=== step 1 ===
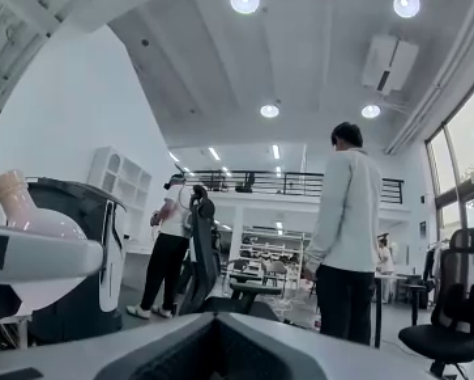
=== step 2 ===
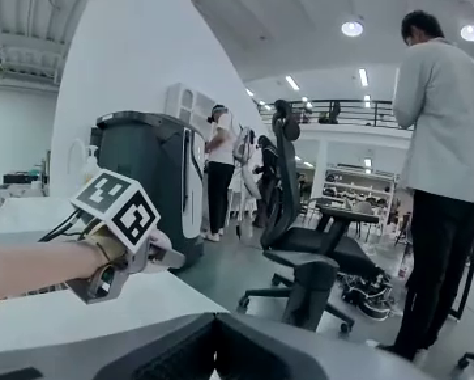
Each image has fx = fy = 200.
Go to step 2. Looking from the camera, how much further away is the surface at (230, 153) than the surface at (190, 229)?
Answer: 0.84m
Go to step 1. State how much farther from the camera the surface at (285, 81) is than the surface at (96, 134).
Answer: 3.39m
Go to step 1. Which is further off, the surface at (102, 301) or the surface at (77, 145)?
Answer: the surface at (77, 145)
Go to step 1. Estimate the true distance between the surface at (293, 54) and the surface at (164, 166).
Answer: 4.37m
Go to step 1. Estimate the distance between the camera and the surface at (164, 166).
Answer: 3.72m
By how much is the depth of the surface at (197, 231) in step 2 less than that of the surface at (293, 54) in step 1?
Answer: 3.27m
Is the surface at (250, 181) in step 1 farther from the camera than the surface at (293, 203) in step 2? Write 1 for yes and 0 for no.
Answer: 1
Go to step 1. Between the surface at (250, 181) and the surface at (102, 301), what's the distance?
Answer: 5.67m
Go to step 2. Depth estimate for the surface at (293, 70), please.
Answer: 6.07m
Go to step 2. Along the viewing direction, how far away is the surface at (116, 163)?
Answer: 1.03m
